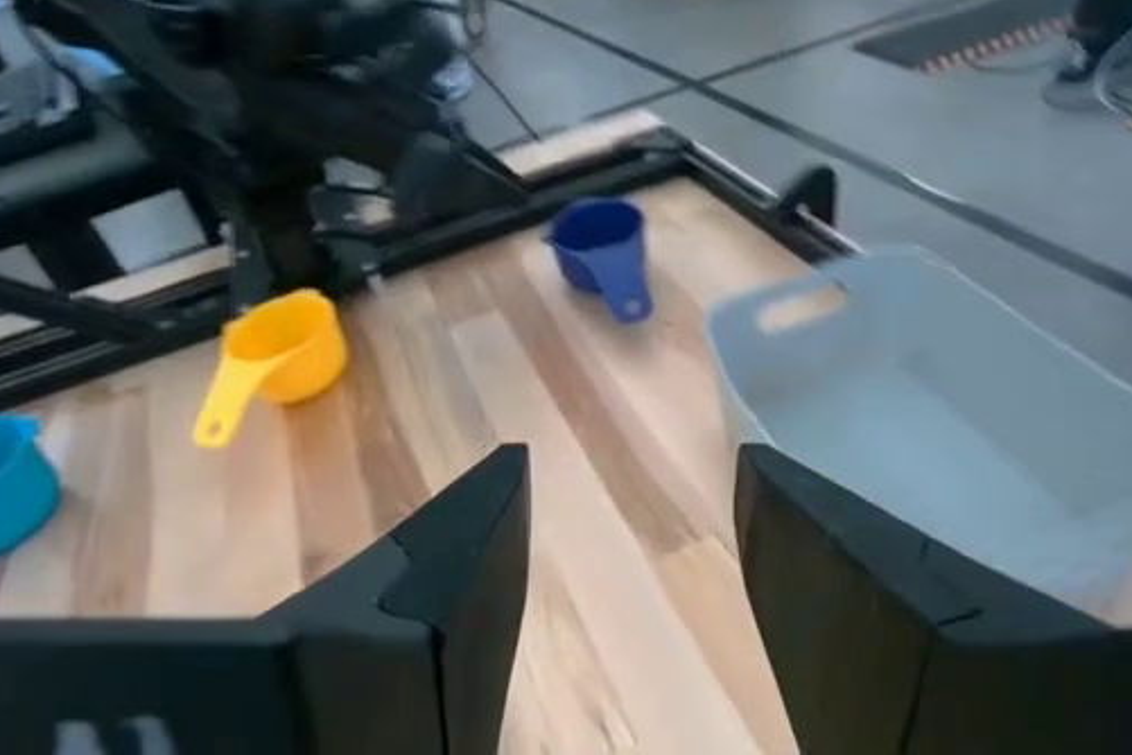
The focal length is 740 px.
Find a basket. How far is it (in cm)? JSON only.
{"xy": [916, 392], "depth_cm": 43.6}
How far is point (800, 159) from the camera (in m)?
2.608
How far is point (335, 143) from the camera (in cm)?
47.5
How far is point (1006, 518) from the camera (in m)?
0.360
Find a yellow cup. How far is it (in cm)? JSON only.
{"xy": [283, 346], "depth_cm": 54.4}
